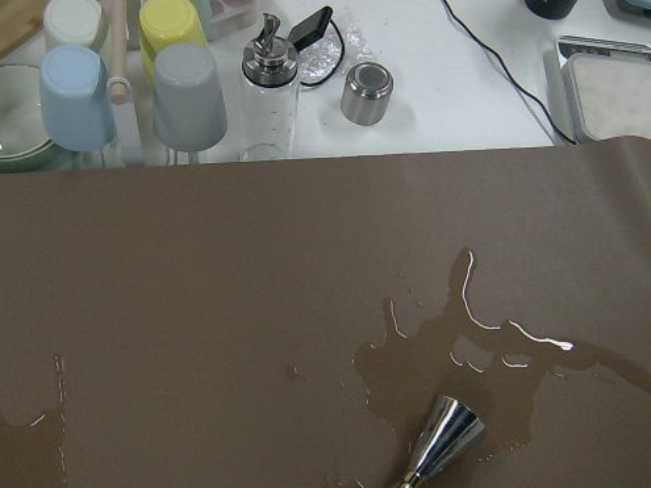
How far away does the surface at (376, 196) sit from the point where this was shot? Use centimetres. -> 58.2
is the camera less than 40 centimeters away from the surface at (563, 382) -> no
How far off is the surface at (262, 96) from whoever took this picture? Use centimetres. -> 58.0
Is the surface at (74, 299) farther from the camera than the surface at (29, 486), or is it the other way around? -> surface at (74, 299)
Estimate depth: the surface at (401, 393). Use centimetres. -> 49.4
distance from camera to the surface at (484, 87)? Use centimetres. -> 81.4
Find the real distance, not the image one, between the surface at (29, 486) and the surface at (563, 382). Use centimetres. -> 42.4
